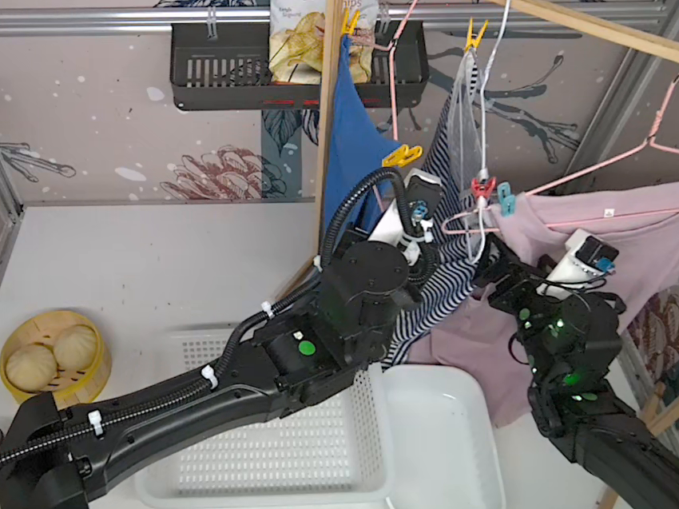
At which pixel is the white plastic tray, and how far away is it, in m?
(438, 466), 0.879 m
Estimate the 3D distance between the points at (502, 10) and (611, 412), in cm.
43.5
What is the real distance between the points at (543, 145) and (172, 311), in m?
0.846
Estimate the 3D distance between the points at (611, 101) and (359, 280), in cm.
87.0
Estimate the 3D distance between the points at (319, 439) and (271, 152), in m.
0.589
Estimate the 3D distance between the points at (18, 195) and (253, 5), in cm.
65.6
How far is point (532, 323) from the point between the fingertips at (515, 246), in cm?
14.2
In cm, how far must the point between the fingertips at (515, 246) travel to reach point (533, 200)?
15.9
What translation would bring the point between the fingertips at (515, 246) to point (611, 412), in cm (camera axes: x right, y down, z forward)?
1.3, 17.6, -20.0
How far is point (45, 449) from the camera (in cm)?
42.2
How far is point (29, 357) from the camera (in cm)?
92.6
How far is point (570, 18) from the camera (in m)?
0.578
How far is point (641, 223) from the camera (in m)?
0.706
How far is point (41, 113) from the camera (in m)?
1.126
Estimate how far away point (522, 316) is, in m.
0.721
